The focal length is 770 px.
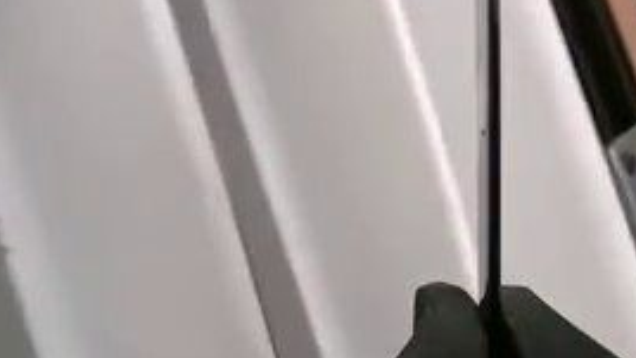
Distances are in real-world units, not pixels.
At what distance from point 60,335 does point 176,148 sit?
0.122 feet

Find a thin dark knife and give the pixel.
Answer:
[487, 22]

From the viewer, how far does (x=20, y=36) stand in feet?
0.43

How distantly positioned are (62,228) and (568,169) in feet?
0.41

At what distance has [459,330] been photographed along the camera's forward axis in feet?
0.29

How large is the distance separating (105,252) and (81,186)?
1.1cm

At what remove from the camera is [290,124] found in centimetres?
17.3

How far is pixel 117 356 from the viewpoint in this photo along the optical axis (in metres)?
0.13

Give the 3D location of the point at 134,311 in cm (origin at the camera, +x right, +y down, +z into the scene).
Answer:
(-2.9, 2.1, 12.7)

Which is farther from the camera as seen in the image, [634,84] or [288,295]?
[634,84]

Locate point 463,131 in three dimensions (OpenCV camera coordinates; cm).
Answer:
(3.8, -1.2, 19.7)

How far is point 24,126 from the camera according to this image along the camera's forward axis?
0.433ft

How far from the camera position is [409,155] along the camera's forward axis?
0.529 feet

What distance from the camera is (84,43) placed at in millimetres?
126

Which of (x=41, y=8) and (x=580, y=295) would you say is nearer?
(x=41, y=8)

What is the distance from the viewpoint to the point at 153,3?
0.12 meters

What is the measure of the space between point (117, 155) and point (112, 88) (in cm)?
1.1

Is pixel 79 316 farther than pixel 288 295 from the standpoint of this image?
No
